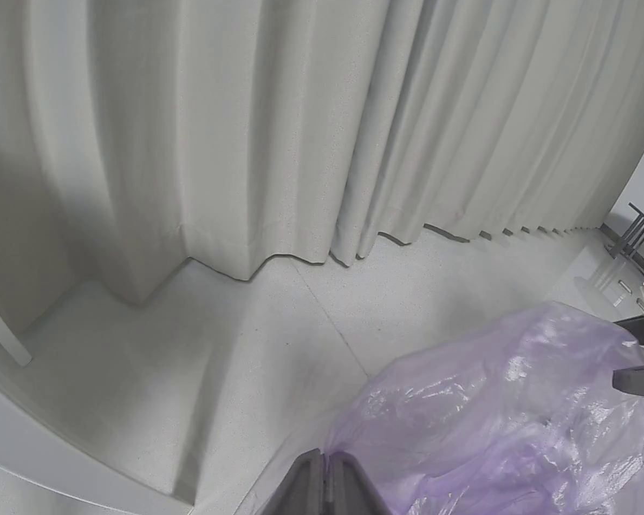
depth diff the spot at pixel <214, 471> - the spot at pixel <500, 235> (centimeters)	-81
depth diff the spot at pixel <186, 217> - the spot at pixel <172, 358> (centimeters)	11
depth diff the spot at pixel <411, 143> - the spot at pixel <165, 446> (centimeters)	34
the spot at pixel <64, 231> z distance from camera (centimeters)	39
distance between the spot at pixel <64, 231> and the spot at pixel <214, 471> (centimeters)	47
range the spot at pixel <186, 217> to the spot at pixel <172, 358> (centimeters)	26
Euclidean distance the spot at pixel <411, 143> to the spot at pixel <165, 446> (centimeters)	74
